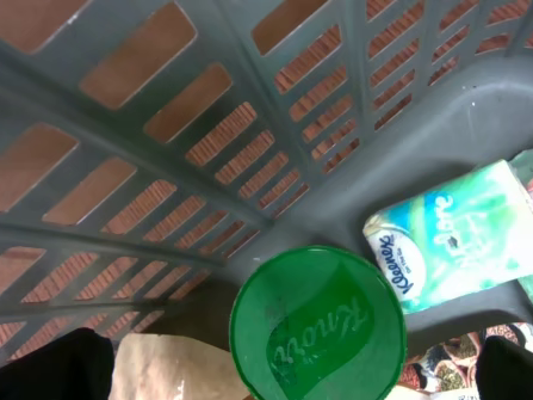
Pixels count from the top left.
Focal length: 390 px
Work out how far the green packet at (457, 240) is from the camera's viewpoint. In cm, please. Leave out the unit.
17.5
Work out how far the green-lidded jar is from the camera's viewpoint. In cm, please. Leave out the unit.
14.5
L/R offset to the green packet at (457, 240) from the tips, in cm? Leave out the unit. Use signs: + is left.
-7.7
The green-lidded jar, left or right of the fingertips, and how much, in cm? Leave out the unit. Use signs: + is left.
-1.1
